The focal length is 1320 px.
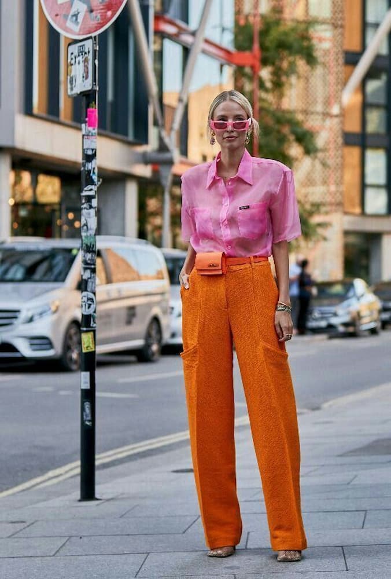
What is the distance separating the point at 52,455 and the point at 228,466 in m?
5.06

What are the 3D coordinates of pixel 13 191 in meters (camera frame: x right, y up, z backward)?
(-4.35, 2.32, -31.34)

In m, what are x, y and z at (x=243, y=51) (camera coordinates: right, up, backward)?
(1.61, 8.03, -44.50)

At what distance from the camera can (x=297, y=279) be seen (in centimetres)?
3117

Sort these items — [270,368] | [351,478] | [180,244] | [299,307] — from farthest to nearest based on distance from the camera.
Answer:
[180,244] → [299,307] → [351,478] → [270,368]

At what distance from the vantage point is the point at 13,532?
646 centimetres

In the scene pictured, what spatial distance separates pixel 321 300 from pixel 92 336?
25915mm

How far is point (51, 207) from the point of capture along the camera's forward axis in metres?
33.8

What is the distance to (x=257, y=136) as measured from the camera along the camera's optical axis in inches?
219

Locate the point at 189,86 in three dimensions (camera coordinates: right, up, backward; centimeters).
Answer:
(-17, 577, -3744)

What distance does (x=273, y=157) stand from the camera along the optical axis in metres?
44.6

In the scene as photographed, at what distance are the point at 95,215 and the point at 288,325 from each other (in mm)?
2526

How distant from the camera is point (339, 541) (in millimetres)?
5574

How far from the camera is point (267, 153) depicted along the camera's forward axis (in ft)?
145

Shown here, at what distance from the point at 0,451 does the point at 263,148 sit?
34229 mm

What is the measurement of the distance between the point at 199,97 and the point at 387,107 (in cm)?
2277

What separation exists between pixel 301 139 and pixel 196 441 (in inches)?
1575

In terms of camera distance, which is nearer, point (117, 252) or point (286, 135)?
point (117, 252)

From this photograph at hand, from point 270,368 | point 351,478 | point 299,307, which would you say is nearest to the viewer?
point 270,368

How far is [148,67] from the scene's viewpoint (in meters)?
33.6

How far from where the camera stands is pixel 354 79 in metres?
56.6

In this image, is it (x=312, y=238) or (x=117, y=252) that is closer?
(x=117, y=252)

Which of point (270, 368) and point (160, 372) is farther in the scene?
point (160, 372)
